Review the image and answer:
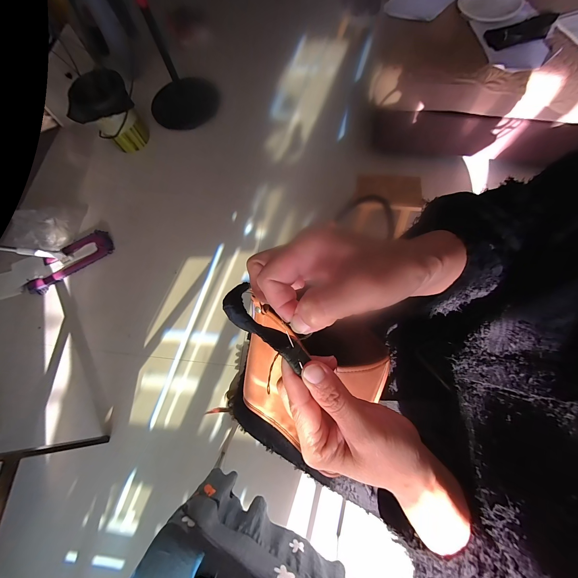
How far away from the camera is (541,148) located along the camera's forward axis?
104.8 cm

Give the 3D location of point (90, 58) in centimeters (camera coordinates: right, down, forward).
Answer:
(-112.1, -130.0, 144.2)

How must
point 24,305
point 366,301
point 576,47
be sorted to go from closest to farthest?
point 366,301 → point 576,47 → point 24,305

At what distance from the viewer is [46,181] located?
4.962ft

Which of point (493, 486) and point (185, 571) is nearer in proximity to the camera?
point (493, 486)

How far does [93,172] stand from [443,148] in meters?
1.744

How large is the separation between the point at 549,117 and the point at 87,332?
2.019m

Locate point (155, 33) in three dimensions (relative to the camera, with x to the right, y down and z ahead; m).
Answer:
(-0.657, -1.258, 1.256)

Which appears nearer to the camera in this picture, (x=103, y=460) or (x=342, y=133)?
(x=103, y=460)

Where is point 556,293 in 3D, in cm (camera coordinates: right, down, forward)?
(18.1, 0.3, 17.2)

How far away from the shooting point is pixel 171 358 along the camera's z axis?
3.406ft

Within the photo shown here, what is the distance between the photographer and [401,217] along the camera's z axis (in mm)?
985

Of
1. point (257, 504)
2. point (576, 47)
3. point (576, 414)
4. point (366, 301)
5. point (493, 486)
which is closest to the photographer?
point (366, 301)

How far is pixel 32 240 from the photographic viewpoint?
118.2cm

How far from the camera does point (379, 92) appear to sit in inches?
39.41

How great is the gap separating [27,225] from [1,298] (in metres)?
0.348

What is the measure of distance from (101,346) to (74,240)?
21.43 inches

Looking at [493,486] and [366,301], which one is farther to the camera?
[493,486]

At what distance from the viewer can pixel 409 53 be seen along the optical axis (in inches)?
41.17

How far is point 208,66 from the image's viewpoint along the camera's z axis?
57.98 inches

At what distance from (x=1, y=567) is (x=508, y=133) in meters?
2.344

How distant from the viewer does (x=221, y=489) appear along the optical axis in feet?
2.190

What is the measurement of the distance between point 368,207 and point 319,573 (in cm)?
108.1
